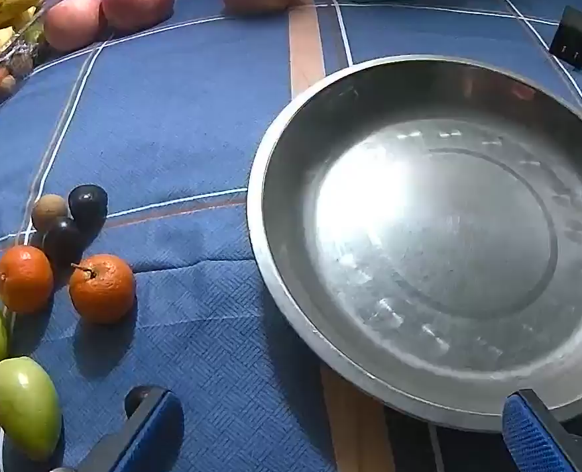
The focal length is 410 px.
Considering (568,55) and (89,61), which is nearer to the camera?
(568,55)

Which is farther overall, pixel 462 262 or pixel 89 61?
pixel 89 61

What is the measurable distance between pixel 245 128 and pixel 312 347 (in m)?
0.165

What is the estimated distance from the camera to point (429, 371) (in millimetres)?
173

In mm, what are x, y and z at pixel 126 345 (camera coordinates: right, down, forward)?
(-87, 55, 195)

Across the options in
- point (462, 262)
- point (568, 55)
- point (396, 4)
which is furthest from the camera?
point (396, 4)

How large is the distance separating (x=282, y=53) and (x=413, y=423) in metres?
0.282

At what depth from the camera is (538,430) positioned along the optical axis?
0.072m

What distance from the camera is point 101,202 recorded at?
0.768 ft

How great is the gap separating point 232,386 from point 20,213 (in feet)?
0.688

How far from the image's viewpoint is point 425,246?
208mm

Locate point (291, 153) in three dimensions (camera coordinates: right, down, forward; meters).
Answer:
(0.000, -0.046, 0.222)

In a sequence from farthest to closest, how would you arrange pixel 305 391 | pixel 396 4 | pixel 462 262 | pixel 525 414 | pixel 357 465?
pixel 396 4 → pixel 462 262 → pixel 305 391 → pixel 357 465 → pixel 525 414

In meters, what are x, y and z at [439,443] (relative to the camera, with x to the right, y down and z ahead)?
(0.065, 0.092, 0.155)

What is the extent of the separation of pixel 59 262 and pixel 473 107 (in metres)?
0.285

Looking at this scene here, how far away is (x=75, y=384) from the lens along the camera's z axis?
0.186 meters

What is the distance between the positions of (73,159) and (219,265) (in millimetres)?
161

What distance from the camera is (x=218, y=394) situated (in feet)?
0.584

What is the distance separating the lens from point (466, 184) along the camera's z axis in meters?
0.228

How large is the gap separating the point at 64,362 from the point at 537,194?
0.297m

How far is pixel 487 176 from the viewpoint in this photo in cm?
23.0

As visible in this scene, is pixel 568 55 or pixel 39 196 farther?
pixel 568 55

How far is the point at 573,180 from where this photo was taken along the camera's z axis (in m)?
0.217
